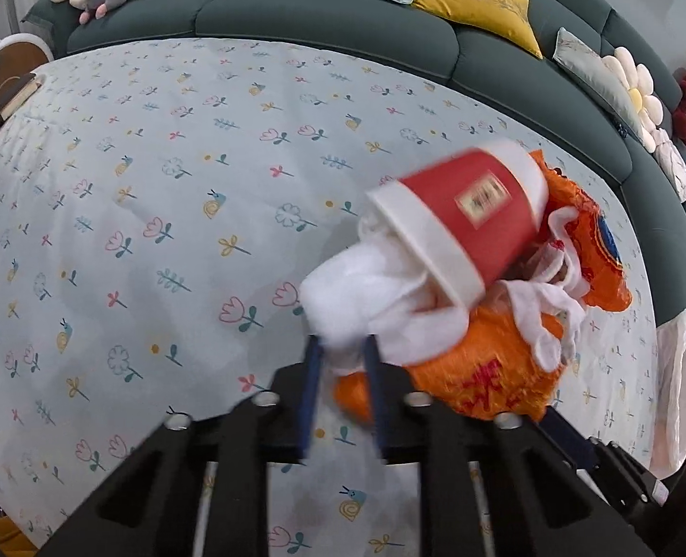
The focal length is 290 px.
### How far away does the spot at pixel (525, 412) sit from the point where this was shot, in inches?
4

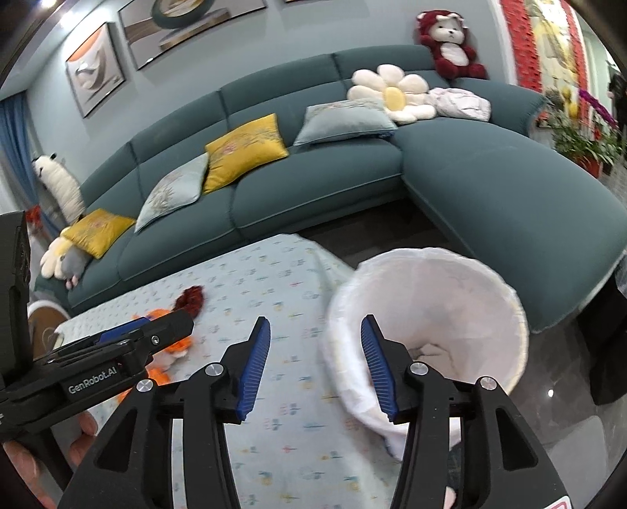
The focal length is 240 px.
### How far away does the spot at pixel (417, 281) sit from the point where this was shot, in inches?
14

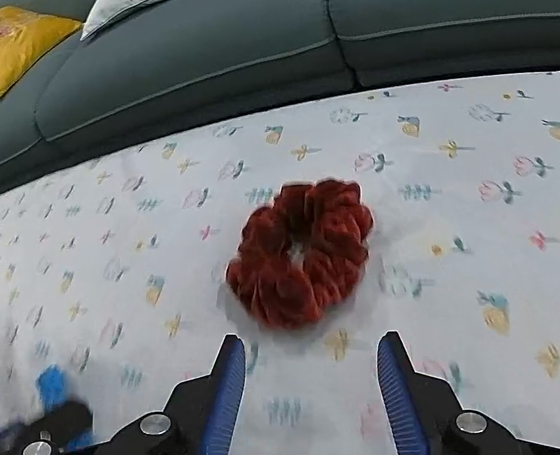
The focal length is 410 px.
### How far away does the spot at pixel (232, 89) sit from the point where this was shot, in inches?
27

